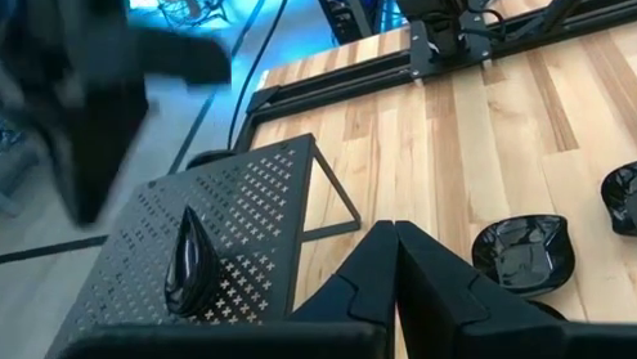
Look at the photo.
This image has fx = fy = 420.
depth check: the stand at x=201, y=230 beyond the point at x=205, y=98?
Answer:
No
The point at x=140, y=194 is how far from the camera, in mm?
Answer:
490 millimetres
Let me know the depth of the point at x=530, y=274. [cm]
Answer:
35.5 centimetres
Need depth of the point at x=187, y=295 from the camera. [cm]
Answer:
31.4 centimetres
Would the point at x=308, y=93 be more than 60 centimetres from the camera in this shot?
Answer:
Yes
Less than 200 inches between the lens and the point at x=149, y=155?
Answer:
Yes
